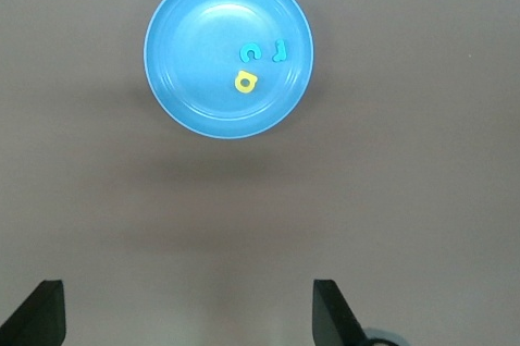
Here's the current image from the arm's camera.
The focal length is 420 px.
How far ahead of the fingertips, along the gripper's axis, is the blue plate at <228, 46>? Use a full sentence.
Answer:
Along the gripper's pointing direction, the blue plate at <228, 46> lies ahead of the fingertips by 35.5 cm.
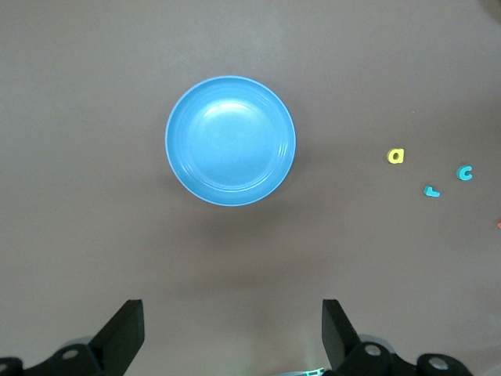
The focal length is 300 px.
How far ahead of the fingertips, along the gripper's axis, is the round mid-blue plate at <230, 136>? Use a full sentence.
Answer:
Along the gripper's pointing direction, the round mid-blue plate at <230, 136> lies ahead of the fingertips by 32.2 cm.
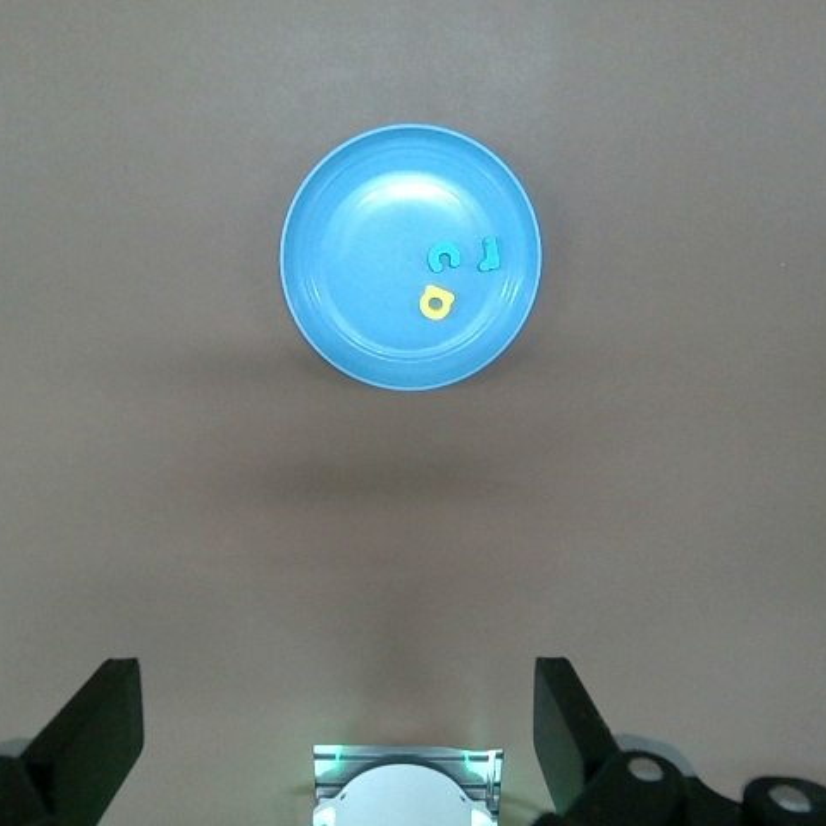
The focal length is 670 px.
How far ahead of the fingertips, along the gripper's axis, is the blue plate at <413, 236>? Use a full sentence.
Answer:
Along the gripper's pointing direction, the blue plate at <413, 236> lies ahead of the fingertips by 36.9 cm.
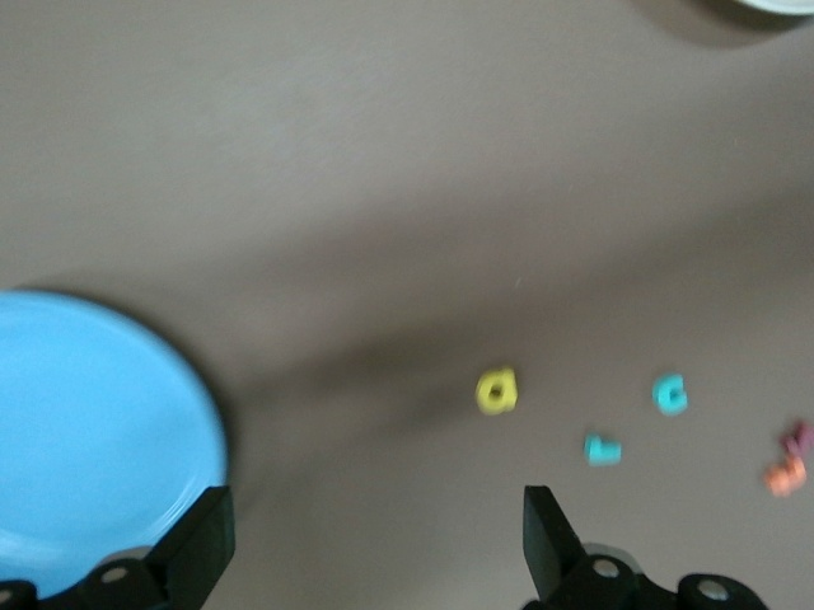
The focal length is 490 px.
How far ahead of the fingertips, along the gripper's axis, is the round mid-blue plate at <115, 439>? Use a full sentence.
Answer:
Along the gripper's pointing direction, the round mid-blue plate at <115, 439> lies ahead of the fingertips by 12.8 cm.
